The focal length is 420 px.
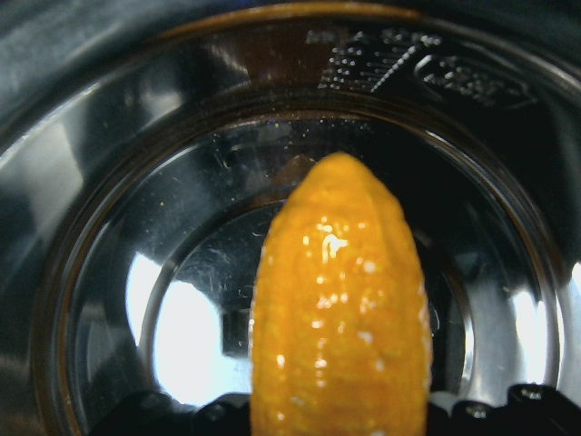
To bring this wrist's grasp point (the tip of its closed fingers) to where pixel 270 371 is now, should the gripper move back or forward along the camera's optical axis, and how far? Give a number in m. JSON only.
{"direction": "back", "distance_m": 0.052}

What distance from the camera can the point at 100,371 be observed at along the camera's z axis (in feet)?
0.548

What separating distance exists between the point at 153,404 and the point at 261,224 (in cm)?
8.3

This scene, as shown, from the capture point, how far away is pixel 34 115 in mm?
128

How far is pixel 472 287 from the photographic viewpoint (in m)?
0.178

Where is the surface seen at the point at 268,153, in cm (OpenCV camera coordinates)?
(-1.1, -2.5, 17.1)

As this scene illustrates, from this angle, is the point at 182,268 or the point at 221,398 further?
the point at 182,268

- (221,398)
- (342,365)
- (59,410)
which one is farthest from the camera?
(59,410)

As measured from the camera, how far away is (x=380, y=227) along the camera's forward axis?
4.43 inches

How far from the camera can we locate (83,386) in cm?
16.2

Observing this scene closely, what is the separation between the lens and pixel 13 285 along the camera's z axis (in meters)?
0.142

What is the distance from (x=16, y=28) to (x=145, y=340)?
12.4cm

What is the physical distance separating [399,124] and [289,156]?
4.5 cm

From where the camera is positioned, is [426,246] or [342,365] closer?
[342,365]

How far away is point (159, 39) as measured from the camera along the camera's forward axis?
12.6 cm

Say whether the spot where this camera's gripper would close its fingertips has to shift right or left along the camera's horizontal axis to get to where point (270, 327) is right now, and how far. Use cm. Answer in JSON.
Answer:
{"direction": "left", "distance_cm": 1.7}

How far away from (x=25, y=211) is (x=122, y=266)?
44mm

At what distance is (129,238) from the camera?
17.1 cm

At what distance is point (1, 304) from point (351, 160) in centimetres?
12.5

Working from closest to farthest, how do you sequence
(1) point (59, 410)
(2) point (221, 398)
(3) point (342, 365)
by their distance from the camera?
(3) point (342, 365), (2) point (221, 398), (1) point (59, 410)

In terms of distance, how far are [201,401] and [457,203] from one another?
12.1cm

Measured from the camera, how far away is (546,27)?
0.112 m

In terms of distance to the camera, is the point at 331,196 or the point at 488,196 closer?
the point at 331,196

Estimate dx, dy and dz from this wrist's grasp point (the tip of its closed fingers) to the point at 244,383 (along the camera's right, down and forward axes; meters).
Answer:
(-0.033, 0.013, 0.023)

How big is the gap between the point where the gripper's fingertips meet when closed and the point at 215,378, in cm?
5.2

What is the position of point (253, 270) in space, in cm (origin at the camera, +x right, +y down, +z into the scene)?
(-1.8, 2.3, 17.6)

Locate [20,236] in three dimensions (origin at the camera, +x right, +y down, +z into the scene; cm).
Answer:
(-9.3, 0.7, 14.0)
